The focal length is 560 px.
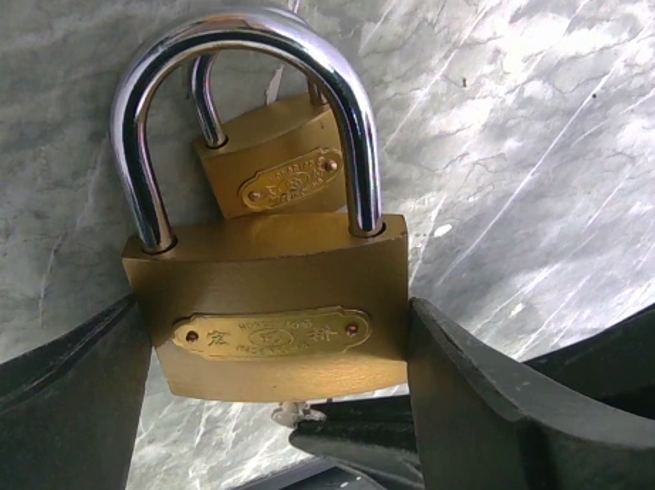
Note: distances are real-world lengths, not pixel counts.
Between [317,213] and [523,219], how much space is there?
0.130 metres

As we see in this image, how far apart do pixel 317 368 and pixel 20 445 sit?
0.080 metres

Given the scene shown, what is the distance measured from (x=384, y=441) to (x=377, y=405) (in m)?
0.012

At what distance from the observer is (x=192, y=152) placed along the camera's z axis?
12.9cm

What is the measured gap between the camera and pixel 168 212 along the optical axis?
13.6 cm

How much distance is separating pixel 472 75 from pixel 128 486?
7.28 inches

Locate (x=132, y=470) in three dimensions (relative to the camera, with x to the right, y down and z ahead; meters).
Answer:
(-0.070, 0.081, 0.197)

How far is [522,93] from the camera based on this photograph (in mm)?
183

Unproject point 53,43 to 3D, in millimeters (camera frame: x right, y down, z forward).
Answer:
(-50, -37, 99)

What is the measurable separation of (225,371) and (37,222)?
0.192ft

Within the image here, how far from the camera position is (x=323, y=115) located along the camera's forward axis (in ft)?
0.416

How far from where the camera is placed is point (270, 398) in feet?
0.492

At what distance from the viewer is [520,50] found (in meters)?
0.170

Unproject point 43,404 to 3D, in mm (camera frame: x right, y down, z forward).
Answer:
(-42, 24, 80)

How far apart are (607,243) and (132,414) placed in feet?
0.873

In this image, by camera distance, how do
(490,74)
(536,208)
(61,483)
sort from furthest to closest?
(536,208) → (490,74) → (61,483)

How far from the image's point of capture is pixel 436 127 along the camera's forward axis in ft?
0.559

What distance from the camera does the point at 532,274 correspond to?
274mm

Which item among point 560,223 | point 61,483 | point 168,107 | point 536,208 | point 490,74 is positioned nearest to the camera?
point 61,483

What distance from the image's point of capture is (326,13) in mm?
126

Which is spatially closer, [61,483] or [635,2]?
[61,483]

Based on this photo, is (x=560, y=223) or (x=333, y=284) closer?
(x=333, y=284)
